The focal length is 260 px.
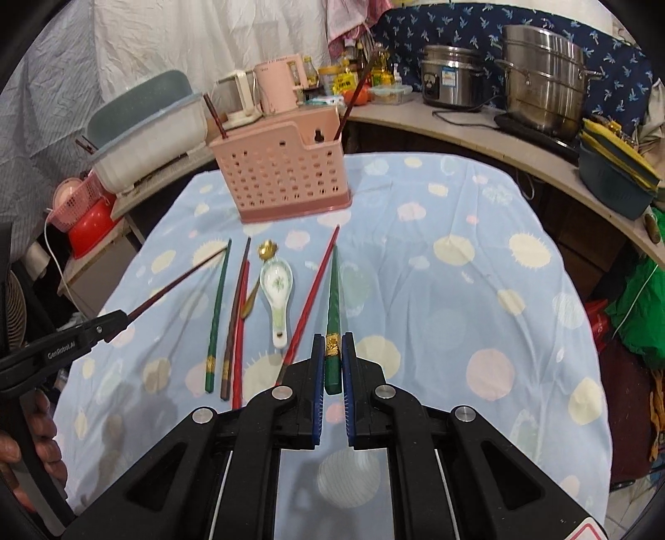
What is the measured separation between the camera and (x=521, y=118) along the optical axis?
1.581ft

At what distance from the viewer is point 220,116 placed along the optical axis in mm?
821

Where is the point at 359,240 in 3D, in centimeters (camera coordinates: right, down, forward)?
(3.2, -5.0, 32.6)

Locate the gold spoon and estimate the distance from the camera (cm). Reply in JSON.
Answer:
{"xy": [267, 250], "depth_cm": 33.2}

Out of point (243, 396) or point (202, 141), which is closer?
point (243, 396)

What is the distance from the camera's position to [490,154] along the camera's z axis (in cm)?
46.0

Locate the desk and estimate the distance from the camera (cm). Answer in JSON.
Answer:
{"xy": [457, 290], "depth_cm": 24.1}

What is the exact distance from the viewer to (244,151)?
1.021 feet

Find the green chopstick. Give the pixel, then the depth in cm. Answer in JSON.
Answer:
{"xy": [216, 312], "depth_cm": 27.9}

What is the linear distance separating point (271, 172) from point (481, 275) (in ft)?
0.990

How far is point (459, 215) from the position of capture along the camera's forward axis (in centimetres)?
32.3

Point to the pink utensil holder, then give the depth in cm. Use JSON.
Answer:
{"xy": [282, 178], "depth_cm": 34.4}

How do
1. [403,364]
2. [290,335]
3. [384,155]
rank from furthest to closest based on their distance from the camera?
[384,155]
[290,335]
[403,364]

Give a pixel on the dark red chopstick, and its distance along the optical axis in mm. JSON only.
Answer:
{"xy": [178, 279], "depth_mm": 333}

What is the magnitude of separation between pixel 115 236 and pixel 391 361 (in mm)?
816

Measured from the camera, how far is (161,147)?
562 millimetres

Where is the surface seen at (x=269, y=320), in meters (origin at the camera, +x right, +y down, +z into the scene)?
(-0.068, 0.044, 0.264)

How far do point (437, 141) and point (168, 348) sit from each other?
746 mm

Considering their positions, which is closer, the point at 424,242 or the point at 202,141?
the point at 424,242

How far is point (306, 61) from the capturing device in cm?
86.9

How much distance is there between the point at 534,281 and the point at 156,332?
465mm

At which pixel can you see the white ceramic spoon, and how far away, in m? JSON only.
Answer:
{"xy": [277, 290], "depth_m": 0.283}

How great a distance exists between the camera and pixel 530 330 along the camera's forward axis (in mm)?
192
